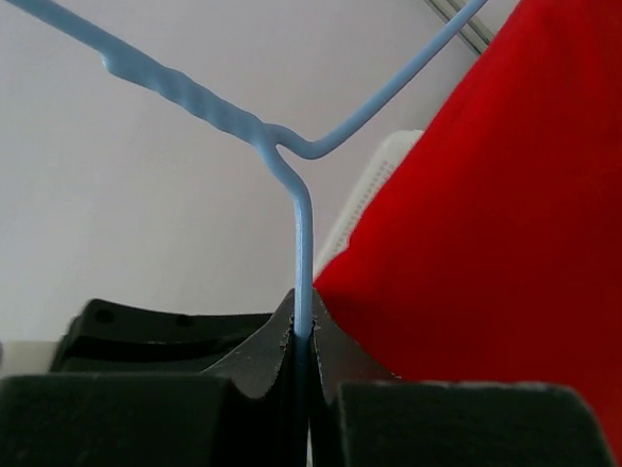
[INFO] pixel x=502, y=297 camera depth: 17cm
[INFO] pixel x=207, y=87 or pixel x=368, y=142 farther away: pixel x=368, y=142
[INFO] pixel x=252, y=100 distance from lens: 58cm
